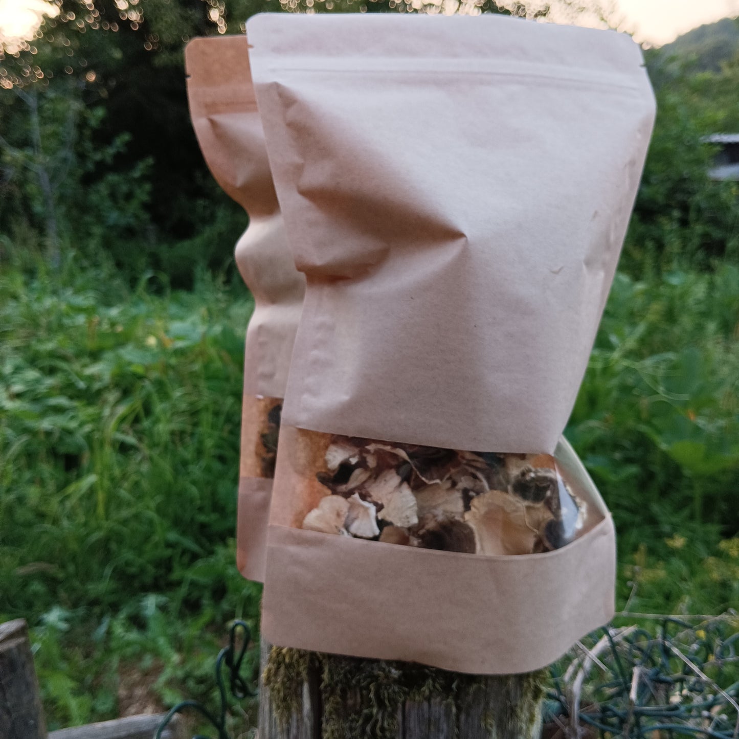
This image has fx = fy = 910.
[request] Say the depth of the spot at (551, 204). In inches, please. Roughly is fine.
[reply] 13
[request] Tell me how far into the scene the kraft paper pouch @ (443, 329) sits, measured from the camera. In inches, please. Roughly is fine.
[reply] 13
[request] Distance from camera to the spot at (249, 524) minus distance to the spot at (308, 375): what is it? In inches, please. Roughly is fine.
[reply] 3
